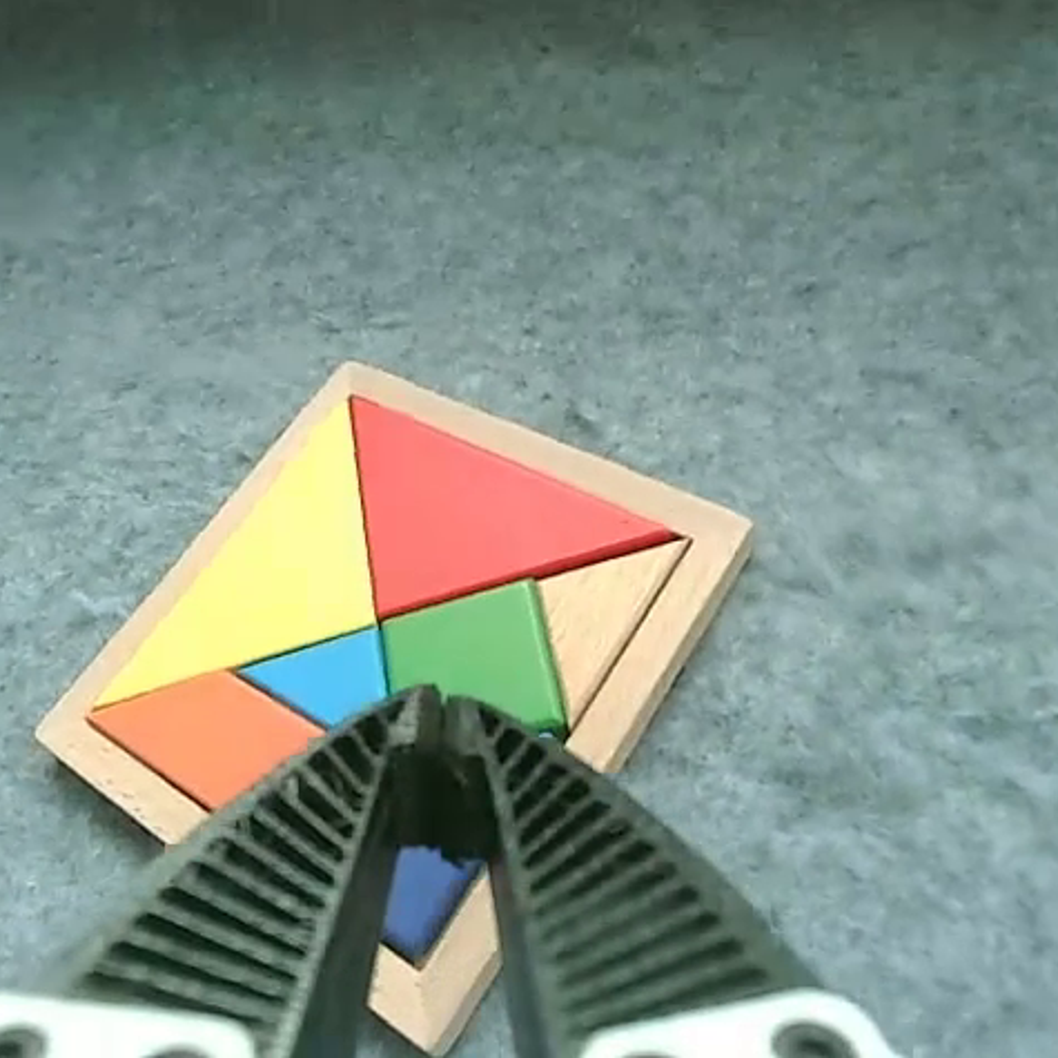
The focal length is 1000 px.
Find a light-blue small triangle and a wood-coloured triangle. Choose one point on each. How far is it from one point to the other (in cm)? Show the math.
Light-blue small triangle: pixel (330, 680), depth ≈ 21.7 cm
Wood-coloured triangle: pixel (598, 602), depth ≈ 21.4 cm
Gap in the image plane ≈ 6.0 cm
Depth gap = 21.7 - 21.4 = 0.3 cm
Straight-line distance = √(gap in the image plane² + depth gap²) = √(6.0² + 0.3²) = 6.0 cm
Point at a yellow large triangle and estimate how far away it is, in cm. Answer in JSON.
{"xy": [286, 584], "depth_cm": 23.5}
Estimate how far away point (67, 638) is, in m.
0.25
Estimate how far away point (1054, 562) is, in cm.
20.2
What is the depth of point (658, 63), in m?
0.32
